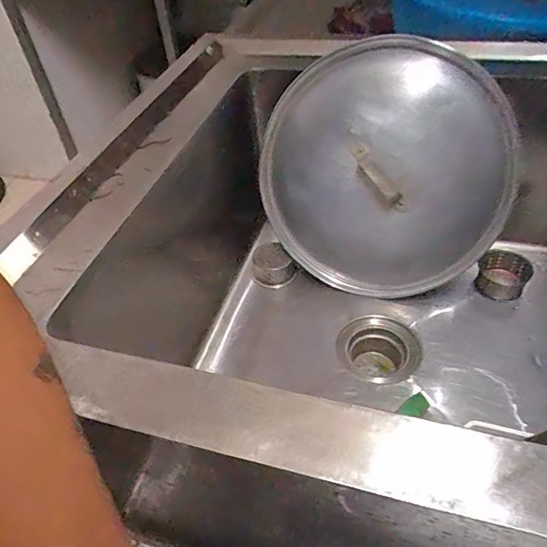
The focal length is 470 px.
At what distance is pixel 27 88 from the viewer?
1609 mm

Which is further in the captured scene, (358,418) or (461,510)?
(358,418)

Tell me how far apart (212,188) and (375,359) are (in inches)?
14.23

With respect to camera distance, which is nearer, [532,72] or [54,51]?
[532,72]

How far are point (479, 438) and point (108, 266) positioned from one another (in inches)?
24.76

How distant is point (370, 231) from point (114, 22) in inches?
45.42

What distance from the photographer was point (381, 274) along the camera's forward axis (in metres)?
0.702

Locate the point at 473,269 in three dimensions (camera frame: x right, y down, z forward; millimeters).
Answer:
(293, -6, 694)

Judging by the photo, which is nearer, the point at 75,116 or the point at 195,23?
the point at 195,23

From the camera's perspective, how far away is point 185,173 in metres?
0.749

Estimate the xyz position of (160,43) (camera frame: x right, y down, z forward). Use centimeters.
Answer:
(-32.3, -65.8, 135.5)

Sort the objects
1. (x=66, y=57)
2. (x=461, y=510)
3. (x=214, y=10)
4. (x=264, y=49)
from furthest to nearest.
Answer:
(x=66, y=57)
(x=214, y=10)
(x=264, y=49)
(x=461, y=510)

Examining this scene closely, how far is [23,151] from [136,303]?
4.243 ft

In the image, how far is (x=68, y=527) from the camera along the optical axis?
0.541 ft

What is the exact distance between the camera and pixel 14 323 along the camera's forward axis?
8.66 inches

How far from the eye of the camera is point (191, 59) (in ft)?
2.229

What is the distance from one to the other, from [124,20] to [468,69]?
111.9 centimetres

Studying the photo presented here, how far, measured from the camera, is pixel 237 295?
73.5cm

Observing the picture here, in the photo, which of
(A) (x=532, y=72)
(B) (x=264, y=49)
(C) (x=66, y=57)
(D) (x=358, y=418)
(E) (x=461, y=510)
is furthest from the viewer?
(C) (x=66, y=57)

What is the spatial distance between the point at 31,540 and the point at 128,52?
153.3cm

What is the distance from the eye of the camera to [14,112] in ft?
5.441

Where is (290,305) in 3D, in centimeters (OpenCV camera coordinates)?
(2.6, 5.0, 73.7)

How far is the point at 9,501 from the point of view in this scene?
6.47 inches
